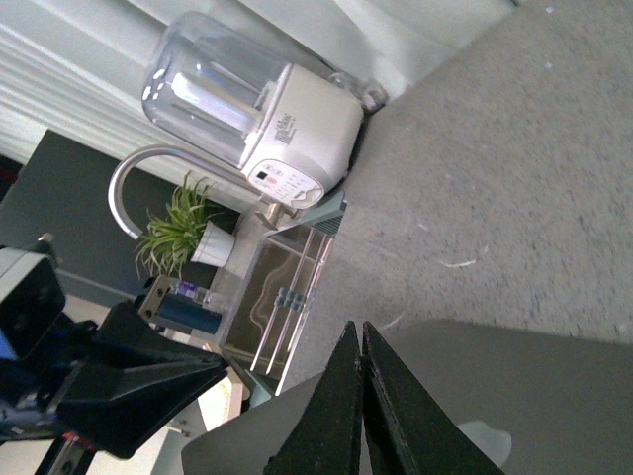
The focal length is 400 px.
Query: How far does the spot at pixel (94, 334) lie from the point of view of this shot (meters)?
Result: Roughly 0.239m.
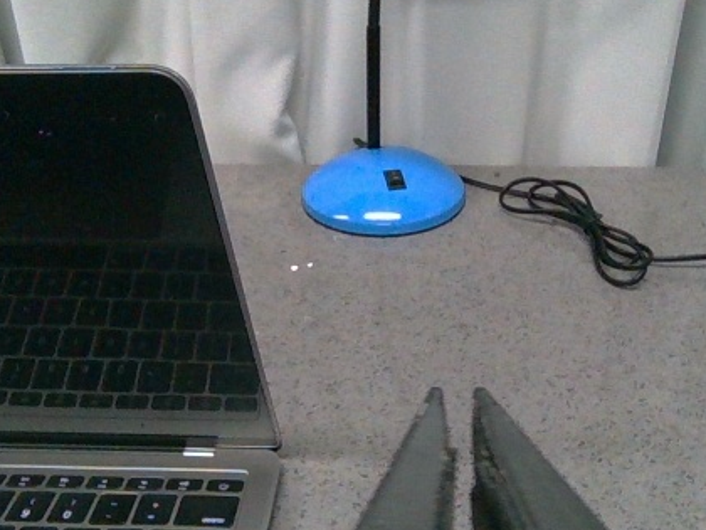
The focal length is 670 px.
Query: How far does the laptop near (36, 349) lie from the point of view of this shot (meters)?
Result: Roughly 0.296m.
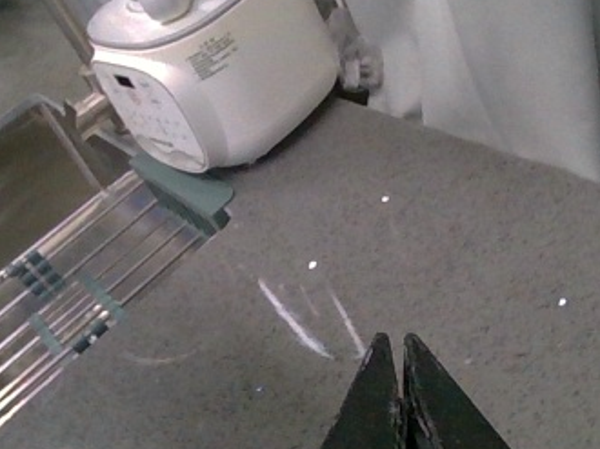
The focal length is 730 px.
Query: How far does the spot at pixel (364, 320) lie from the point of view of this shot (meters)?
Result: Roughly 0.556m.
